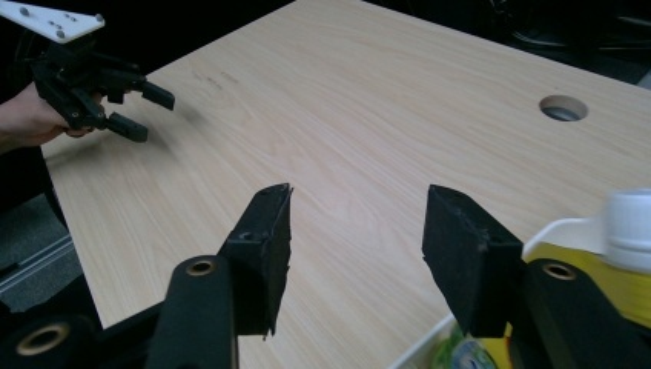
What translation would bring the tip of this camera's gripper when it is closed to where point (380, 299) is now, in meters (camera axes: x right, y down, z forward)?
(0.038, 0.090, 0.169)

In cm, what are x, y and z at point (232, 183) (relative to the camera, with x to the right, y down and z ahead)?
(-10.9, -0.1, 39.3)

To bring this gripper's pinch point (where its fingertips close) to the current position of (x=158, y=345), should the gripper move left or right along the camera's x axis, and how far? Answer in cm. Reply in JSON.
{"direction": "left", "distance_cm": 3.4}

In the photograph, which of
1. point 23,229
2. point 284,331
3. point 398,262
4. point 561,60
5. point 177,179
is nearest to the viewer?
point 284,331

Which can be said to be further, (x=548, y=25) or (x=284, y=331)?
(x=548, y=25)

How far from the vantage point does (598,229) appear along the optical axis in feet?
0.771

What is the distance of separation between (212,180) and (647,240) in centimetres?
39.2

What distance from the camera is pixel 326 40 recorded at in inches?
22.39

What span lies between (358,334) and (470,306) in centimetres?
21.2

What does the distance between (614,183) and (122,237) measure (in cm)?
50.6

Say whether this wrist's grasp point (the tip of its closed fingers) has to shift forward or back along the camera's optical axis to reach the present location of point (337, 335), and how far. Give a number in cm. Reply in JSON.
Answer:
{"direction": "forward", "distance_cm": 15.5}

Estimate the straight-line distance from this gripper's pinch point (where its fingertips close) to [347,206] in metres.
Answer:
0.234

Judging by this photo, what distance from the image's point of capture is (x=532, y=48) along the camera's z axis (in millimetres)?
1545

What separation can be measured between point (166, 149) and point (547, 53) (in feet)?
5.656

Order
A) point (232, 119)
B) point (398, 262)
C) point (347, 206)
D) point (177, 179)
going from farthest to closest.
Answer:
point (232, 119)
point (177, 179)
point (347, 206)
point (398, 262)

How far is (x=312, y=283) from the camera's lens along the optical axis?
0.981 feet

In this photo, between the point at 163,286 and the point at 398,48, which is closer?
the point at 163,286

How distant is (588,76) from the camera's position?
16.39 inches

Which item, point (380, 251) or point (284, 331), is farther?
point (380, 251)

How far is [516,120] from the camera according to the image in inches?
15.19

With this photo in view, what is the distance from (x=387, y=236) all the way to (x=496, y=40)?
161.0cm

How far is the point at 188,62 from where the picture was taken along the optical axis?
0.601 m

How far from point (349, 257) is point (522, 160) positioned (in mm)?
211

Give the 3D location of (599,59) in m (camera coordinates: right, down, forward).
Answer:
(1.220, -0.555, 1.472)

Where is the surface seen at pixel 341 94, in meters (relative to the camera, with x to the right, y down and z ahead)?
(0.023, -0.125, 0.467)

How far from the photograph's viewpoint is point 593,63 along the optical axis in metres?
1.459

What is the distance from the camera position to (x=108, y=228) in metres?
0.378
